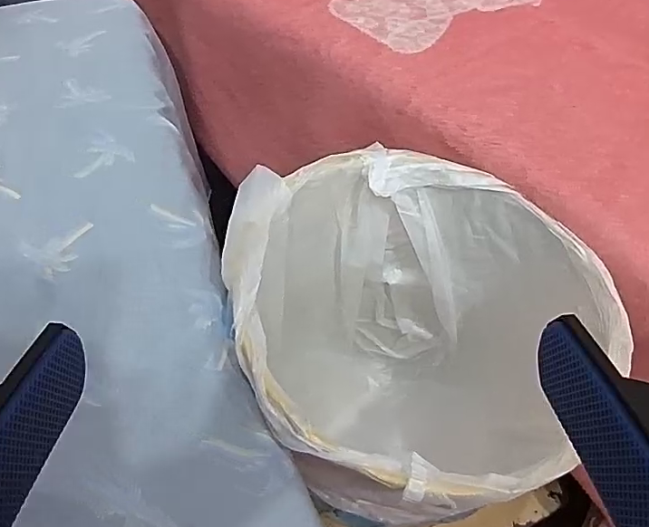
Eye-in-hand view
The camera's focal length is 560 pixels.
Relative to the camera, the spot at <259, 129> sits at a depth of 22.0 in.
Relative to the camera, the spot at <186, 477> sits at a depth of 9.9 in.
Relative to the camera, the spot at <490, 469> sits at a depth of 16.8 in.
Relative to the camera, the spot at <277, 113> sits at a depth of 20.7 in.
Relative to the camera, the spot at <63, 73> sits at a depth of 17.4 in.
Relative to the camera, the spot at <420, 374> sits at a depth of 20.7 in.
